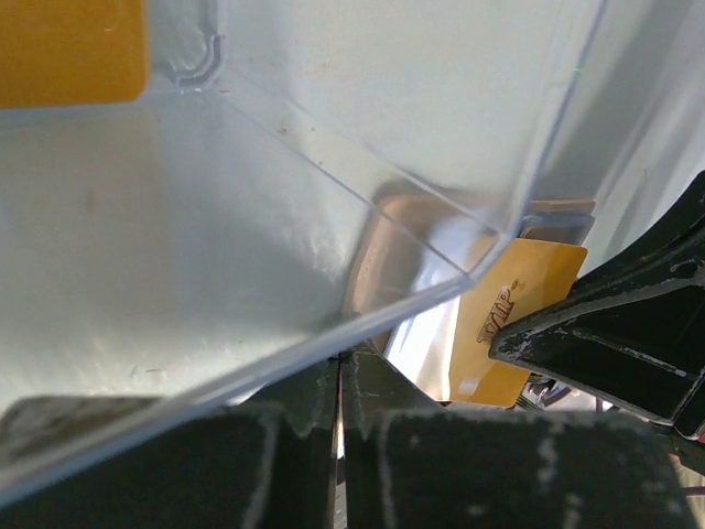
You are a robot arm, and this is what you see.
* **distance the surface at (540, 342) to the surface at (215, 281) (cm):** 14.6
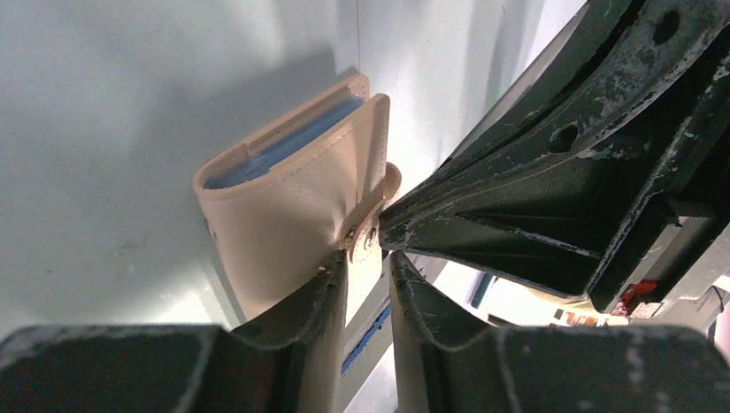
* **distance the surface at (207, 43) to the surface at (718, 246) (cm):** 14.4
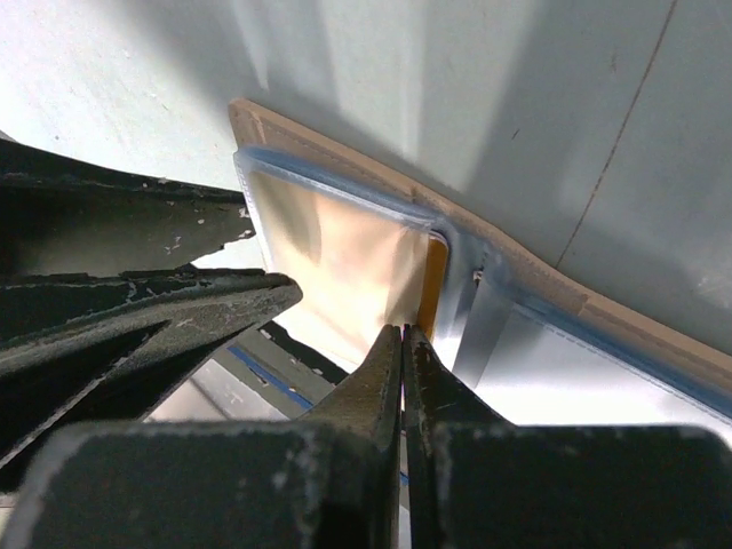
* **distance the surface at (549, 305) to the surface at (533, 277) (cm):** 0.7
